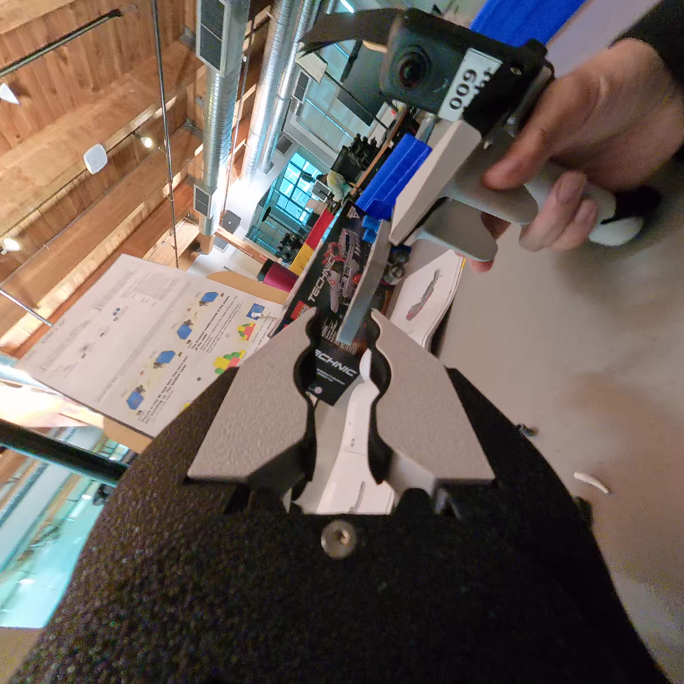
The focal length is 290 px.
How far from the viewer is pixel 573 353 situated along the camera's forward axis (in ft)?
0.57

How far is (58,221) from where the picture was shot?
138.80 inches

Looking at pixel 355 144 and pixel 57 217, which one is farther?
pixel 57 217

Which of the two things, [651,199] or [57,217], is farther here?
[57,217]

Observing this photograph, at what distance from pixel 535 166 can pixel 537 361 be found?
11.7 cm

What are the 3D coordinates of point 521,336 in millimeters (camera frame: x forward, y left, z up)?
(213, -133, 4)

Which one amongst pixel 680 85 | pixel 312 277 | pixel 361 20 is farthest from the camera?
pixel 361 20

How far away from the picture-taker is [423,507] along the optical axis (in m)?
0.06

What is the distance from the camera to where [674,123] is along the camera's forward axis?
0.495 feet

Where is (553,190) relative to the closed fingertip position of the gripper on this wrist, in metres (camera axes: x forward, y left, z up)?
(0.011, -0.120, 0.072)

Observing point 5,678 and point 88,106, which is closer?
point 5,678

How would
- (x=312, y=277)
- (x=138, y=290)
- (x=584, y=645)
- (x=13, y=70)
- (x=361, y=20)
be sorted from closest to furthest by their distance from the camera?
(x=584, y=645), (x=312, y=277), (x=138, y=290), (x=361, y=20), (x=13, y=70)

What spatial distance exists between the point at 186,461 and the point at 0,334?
4.96 metres

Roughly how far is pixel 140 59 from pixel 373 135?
294.2cm

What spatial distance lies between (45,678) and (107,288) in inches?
27.80

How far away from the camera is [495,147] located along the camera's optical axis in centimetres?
14.9

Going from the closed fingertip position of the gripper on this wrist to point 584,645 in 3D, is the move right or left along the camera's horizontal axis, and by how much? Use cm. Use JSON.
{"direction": "right", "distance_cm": 3.3}

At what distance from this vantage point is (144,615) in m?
0.04

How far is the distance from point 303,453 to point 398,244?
4.22 inches

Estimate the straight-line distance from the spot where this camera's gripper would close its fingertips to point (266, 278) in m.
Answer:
0.55

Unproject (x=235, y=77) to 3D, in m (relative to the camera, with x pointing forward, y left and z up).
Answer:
(3.557, 1.318, 3.279)

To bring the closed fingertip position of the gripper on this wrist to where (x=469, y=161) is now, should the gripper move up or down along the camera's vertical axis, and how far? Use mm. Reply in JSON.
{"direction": "up", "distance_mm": 74}

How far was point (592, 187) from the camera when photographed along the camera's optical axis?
168 millimetres

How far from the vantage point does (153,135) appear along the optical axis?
4081 mm

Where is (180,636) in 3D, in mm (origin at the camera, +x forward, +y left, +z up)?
(40, 22, -41)

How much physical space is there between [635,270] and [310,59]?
415.4 centimetres

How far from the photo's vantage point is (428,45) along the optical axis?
7.34 inches
